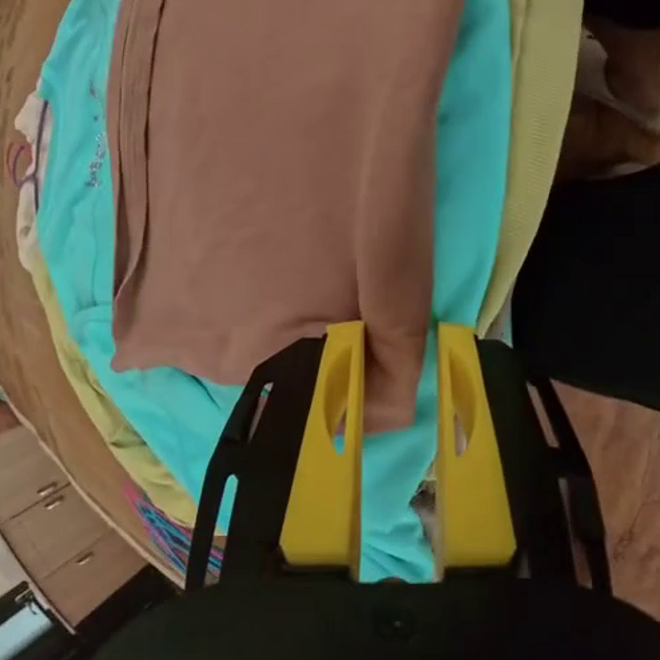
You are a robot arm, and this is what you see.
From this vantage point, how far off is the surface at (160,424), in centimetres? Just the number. 41.0
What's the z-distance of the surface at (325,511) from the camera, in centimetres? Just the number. 7.0
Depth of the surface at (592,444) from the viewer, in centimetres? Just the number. 72.7
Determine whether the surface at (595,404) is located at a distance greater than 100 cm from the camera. No
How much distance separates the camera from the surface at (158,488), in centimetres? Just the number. 45.2
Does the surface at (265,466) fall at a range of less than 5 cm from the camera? No
